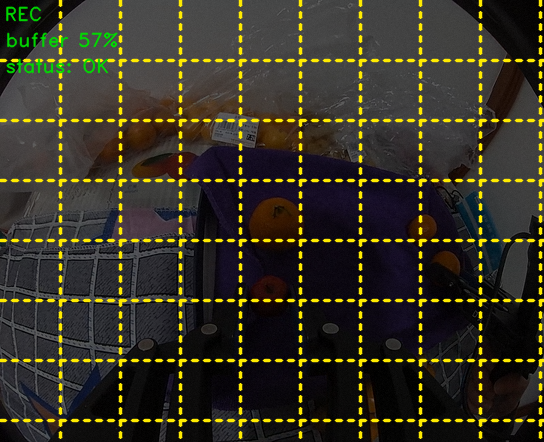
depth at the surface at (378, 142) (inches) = 9
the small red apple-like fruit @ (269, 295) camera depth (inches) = 4
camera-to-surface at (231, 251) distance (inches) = 6
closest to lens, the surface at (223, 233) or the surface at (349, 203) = surface at (223, 233)
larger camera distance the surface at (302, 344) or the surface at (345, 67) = surface at (345, 67)
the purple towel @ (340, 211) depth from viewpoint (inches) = 8
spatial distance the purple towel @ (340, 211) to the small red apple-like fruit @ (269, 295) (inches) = 5
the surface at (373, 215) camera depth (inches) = 9
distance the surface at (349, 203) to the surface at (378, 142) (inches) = 4
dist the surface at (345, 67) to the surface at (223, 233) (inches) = 10
